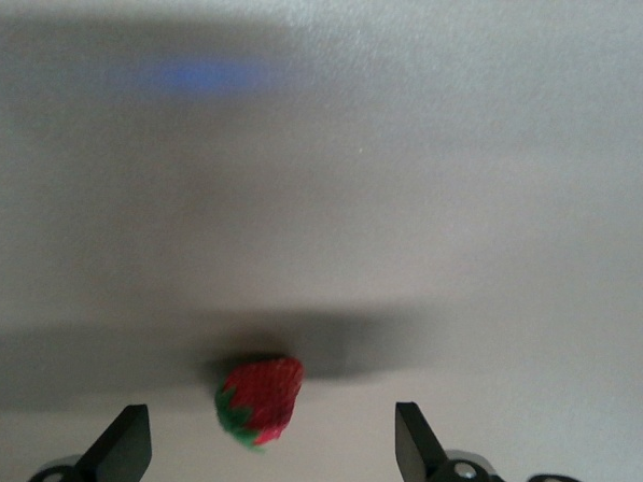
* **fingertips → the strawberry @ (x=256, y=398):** 2 centimeters
